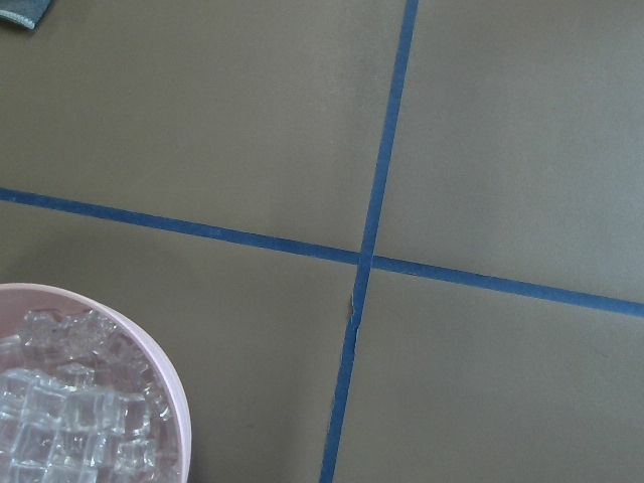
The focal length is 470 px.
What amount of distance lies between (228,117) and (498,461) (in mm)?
337

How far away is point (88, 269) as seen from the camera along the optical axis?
1.211ft

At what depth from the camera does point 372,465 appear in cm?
34.4

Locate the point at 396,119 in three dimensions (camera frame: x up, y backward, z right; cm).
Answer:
(9.8, -37.7, 6.0)

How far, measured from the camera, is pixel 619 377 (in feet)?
1.138

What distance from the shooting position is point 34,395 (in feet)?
0.971

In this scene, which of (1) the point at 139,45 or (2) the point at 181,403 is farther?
(1) the point at 139,45

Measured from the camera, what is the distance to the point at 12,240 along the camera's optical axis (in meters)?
0.374

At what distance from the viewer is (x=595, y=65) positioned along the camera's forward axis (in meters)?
0.378

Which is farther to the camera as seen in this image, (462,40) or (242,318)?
(462,40)

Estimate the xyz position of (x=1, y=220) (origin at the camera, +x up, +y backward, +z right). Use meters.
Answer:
(0.016, -0.377, -0.261)

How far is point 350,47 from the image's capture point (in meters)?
0.386

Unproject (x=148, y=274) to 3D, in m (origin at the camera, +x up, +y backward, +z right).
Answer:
(-0.027, -0.367, -0.138)

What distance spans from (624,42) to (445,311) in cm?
26.6

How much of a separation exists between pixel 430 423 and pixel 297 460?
0.103 m

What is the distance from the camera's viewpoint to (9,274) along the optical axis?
37.1cm

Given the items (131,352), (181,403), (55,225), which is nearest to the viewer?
(181,403)

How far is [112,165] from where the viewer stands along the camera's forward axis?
14.94 inches

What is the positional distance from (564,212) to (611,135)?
0.246 ft

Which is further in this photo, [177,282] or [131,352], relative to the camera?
[177,282]

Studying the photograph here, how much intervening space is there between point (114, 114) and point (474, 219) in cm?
30.5

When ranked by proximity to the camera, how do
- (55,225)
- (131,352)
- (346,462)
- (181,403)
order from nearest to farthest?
(181,403)
(131,352)
(346,462)
(55,225)

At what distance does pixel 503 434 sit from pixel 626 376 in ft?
0.335
